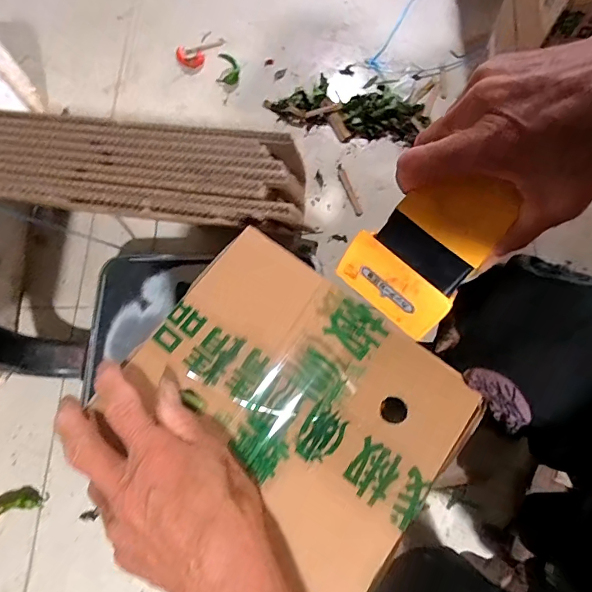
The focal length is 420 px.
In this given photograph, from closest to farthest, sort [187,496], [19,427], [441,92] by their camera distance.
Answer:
[187,496] → [19,427] → [441,92]

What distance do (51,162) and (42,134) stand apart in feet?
0.124

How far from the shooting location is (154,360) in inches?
11.34

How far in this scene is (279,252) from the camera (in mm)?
310

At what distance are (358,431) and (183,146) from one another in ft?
0.977

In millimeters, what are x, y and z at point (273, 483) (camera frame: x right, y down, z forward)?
(-14, 118, 261)

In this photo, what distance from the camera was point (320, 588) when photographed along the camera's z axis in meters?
0.243

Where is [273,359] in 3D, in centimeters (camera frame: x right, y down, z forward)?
(-1.6, 4.4, 28.8)

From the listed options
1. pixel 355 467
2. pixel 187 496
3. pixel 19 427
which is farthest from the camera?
pixel 19 427

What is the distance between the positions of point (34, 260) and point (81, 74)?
1.295 ft

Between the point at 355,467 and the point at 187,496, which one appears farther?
the point at 355,467

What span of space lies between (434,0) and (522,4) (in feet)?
0.868

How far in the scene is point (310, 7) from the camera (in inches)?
32.70

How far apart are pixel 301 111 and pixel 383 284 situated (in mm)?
646

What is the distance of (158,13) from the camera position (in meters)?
0.858

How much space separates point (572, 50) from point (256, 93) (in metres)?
0.680

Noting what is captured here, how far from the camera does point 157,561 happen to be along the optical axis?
0.736ft

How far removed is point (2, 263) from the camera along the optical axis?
666mm

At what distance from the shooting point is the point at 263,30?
0.822 m

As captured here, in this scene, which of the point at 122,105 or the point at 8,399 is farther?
the point at 122,105

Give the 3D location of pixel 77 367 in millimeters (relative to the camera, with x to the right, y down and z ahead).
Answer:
(-326, 107, 620)

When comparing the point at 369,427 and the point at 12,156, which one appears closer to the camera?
the point at 369,427

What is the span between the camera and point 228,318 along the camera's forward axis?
0.296 metres
